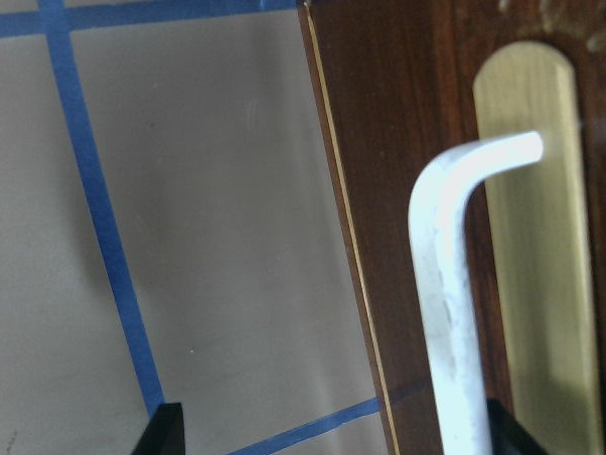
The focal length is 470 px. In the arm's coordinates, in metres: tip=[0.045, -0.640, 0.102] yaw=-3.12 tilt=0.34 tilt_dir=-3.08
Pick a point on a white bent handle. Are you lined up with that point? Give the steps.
White bent handle: pixel (446, 183)
Spot straight below the gripper: (248, 331)
Error right in the picture ≈ 0.015 m
Error up in the picture ≈ 0.076 m
Picture right, in the arm's axes = (cos(yaw), sin(yaw)) = (cos(-3.12), sin(-3.12)) = (-1.000, -0.022)
Picture up, in the arm's axes = (-sin(yaw), cos(yaw)) = (0.022, -1.000)
Move = error right * picture right + error up * picture up = 0.015 * (-1.000, -0.022) + 0.076 * (0.022, -1.000) = (-0.013, -0.076) m
Goal = tip + move = (0.045, -0.640) + (-0.013, -0.076) = (0.032, -0.716) m
Distance to move = sqrt((-0.013)^2 + (-0.076)^2) = 0.077 m
Lined up (within 0.02 m)? 0.077 >= 0.02, so no
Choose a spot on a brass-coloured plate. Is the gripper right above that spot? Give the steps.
Brass-coloured plate: pixel (523, 86)
Spot straight below the gripper: (248, 331)
Error right in the picture ≈ 0.039 m
Error up in the picture ≈ 0.100 m
Picture right, in the arm's axes = (cos(yaw), sin(yaw)) = (cos(-3.12), sin(-3.12)) = (-1.000, -0.022)
Picture up, in the arm's axes = (-sin(yaw), cos(yaw)) = (0.022, -1.000)
Move = error right * picture right + error up * picture up = 0.039 * (-1.000, -0.022) + 0.100 * (0.022, -1.000) = (-0.037, -0.101) m
Goal = tip + move = (0.045, -0.640) + (-0.037, -0.101) = (0.008, -0.741) m
Distance to move = sqrt((-0.037)^2 + (-0.101)^2) = 0.108 m
Lined up (within 0.02 m)? 0.108 >= 0.02, so no
